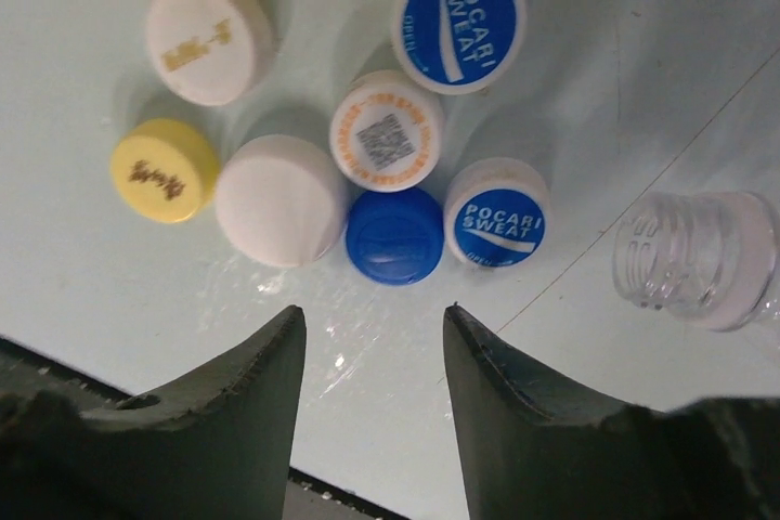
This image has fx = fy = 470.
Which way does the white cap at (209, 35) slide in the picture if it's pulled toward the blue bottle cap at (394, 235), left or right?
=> Right
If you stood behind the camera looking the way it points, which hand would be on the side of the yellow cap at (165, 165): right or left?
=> Left
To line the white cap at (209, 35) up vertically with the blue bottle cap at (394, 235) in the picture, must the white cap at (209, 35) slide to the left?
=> No
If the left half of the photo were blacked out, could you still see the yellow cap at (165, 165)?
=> No
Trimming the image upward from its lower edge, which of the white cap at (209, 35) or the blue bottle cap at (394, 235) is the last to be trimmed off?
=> The white cap
